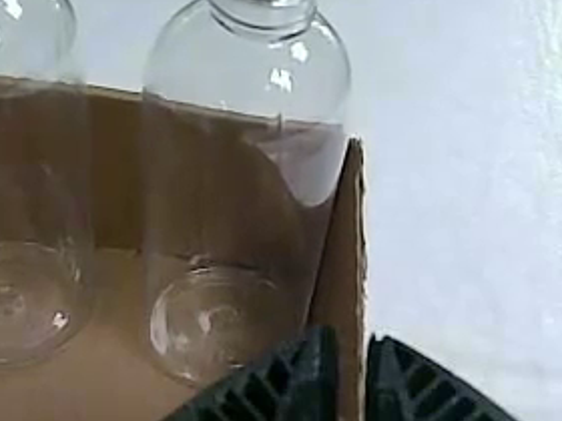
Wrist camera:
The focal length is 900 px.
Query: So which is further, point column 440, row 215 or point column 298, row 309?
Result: Point column 440, row 215.
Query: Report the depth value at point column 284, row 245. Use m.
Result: Roughly 0.216 m.
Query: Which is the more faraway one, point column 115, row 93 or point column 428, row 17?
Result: Point column 428, row 17.
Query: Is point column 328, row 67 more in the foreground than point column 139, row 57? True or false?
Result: True.
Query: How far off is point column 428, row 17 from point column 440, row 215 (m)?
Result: Roughly 0.131 m.
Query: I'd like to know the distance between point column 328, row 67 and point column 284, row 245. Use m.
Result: Roughly 0.050 m.
